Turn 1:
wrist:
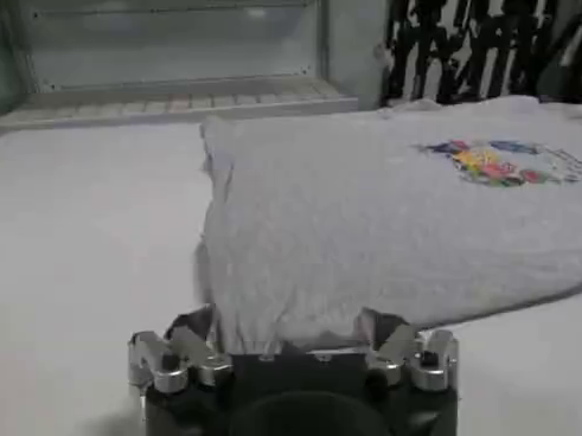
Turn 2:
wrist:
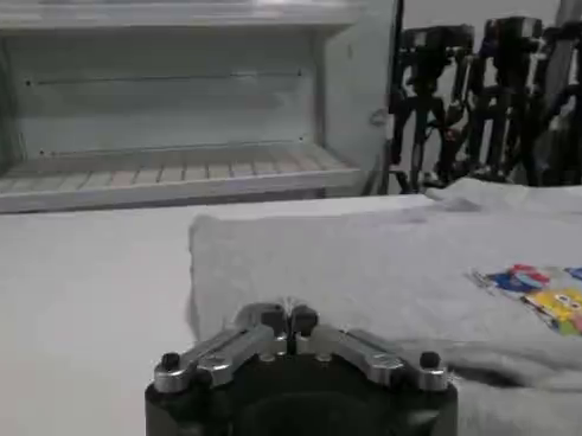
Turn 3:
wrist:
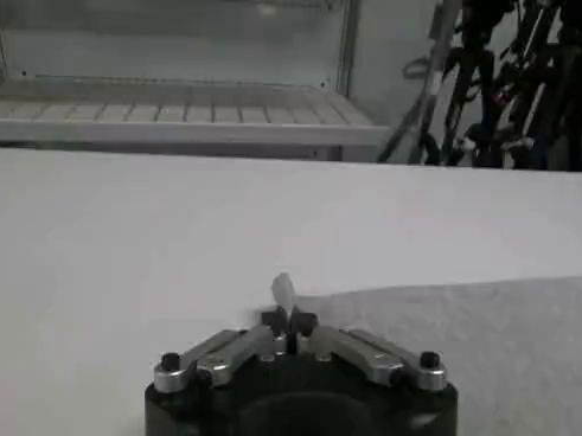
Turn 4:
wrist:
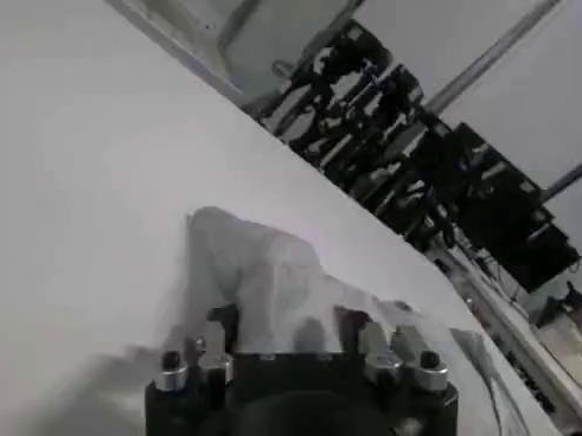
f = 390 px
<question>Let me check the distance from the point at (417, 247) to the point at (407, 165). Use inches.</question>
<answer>13.9</answer>
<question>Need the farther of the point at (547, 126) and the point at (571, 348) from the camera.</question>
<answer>point at (547, 126)</answer>
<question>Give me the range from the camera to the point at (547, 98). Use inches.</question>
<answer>85.7</answer>
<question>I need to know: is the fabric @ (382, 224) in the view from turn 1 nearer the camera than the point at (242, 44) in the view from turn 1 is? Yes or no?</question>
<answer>Yes.</answer>
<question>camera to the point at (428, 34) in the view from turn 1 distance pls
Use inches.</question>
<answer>43.0</answer>
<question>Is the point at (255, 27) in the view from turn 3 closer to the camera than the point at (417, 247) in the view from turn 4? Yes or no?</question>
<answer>Yes.</answer>
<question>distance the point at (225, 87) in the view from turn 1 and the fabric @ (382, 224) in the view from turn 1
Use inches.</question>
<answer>38.0</answer>
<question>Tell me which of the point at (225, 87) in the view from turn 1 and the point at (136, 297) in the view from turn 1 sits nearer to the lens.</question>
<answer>point at (136, 297) in the view from turn 1</answer>
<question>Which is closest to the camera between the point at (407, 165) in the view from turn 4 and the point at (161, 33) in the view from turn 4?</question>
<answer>point at (161, 33) in the view from turn 4</answer>
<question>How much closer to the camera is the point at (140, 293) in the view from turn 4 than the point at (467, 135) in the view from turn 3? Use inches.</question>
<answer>30.5</answer>
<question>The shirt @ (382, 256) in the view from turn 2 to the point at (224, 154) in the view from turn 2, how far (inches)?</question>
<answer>31.8</answer>
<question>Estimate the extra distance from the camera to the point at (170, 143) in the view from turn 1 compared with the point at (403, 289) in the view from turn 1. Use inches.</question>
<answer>10.6</answer>
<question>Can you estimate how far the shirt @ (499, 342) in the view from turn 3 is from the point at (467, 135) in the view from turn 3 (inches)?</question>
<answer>32.9</answer>
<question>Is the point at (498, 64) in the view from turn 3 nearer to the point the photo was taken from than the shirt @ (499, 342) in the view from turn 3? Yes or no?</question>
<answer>No.</answer>
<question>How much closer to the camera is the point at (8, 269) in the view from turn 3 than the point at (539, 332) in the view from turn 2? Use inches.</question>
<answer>2.6</answer>
